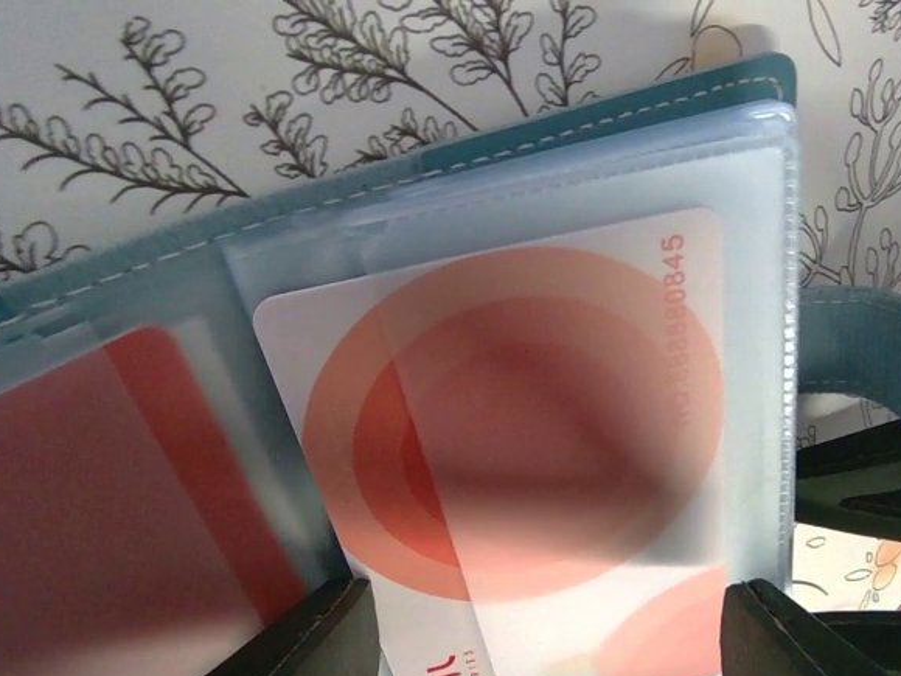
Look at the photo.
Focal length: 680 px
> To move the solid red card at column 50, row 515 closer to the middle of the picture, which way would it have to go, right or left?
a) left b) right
b)
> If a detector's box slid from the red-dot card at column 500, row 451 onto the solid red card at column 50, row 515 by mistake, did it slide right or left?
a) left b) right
a)
